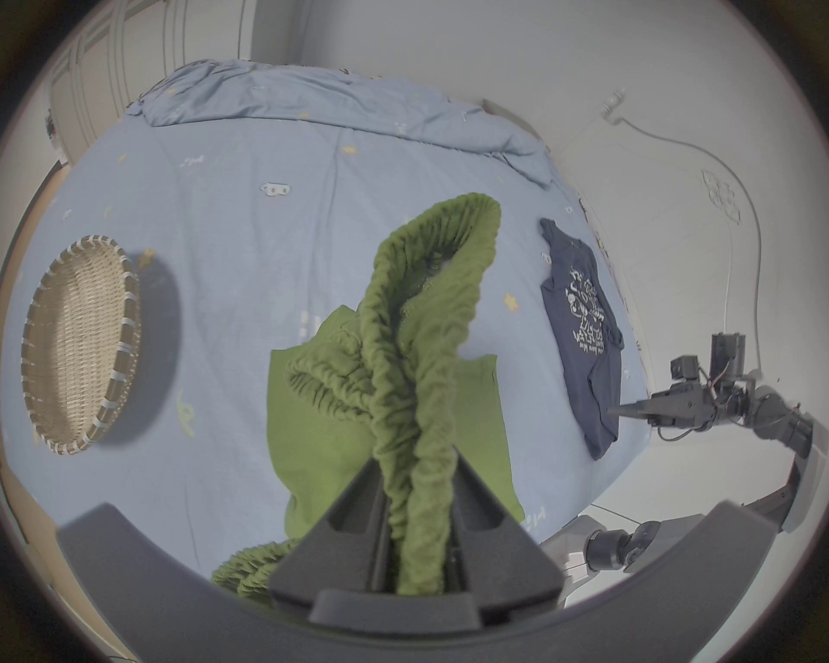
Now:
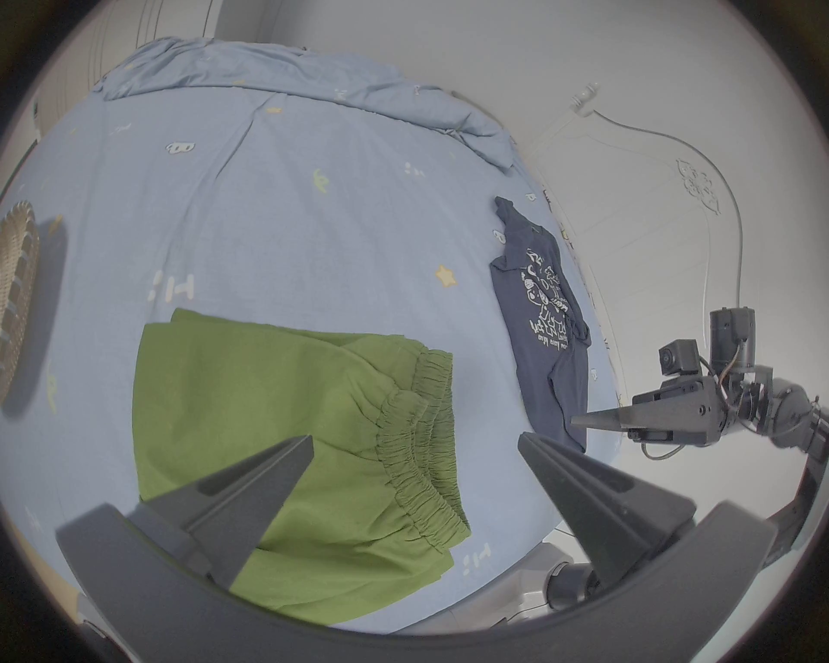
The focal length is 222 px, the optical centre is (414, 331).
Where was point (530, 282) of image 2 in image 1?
[572, 297]
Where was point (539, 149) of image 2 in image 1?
[572, 156]
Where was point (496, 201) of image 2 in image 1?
[542, 223]
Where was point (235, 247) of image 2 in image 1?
[363, 290]
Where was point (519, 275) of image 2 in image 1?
[564, 292]
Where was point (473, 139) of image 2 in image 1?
[515, 158]
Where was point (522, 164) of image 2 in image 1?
[557, 173]
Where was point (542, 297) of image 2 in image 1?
[583, 309]
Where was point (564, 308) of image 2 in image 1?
[600, 318]
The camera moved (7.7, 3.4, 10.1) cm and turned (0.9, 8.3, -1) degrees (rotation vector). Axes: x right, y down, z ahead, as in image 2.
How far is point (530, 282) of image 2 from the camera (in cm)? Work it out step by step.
In image 1: (572, 297)
Lens distortion: too large to triangulate
Estimated depth ≈ 45.2 cm
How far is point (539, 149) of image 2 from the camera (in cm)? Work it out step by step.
In image 1: (572, 156)
Lens distortion: too large to triangulate
Estimated depth ≈ 82.5 cm
